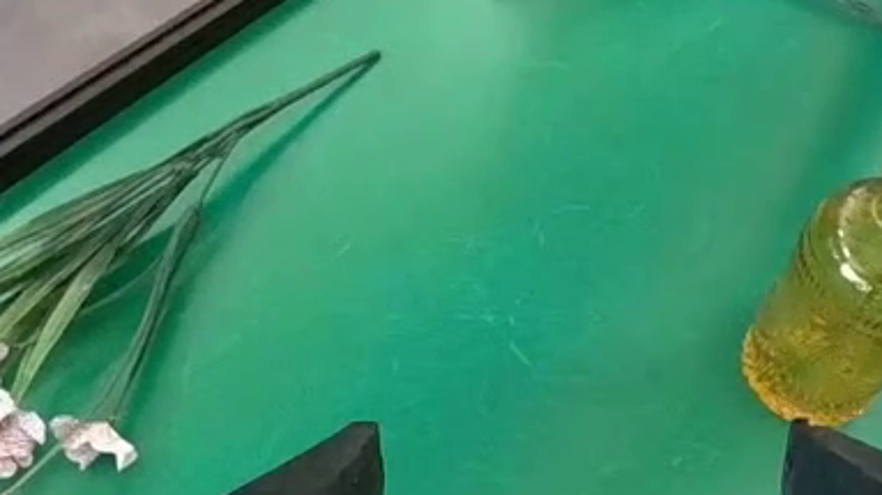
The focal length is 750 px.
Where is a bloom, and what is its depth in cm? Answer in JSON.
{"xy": [88, 436], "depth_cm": 28.7}
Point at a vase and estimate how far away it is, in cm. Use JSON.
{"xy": [876, 286], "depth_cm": 25.9}
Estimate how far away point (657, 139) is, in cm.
42.7
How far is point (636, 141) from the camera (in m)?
0.425
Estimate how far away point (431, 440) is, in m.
0.307
